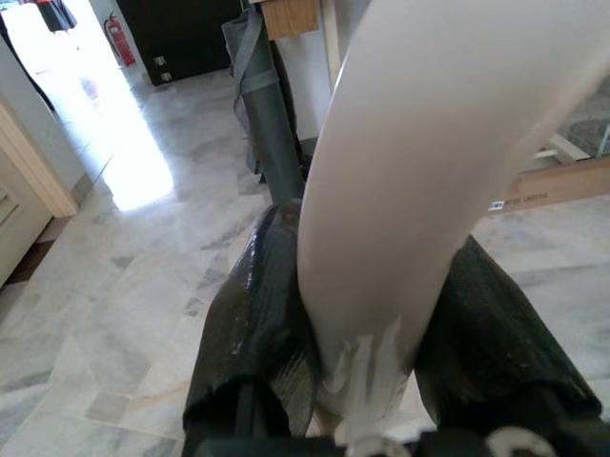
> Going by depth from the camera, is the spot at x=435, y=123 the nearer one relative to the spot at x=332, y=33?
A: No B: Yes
B
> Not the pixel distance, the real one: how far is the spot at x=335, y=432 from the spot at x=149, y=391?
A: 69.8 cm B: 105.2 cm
B
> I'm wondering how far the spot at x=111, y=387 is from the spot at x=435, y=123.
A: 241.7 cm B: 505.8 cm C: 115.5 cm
C
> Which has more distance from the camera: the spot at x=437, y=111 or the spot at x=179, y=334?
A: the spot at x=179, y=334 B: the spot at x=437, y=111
A
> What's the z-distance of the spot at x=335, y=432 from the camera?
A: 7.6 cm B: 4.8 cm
A
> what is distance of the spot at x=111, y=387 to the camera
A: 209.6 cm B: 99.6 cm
B
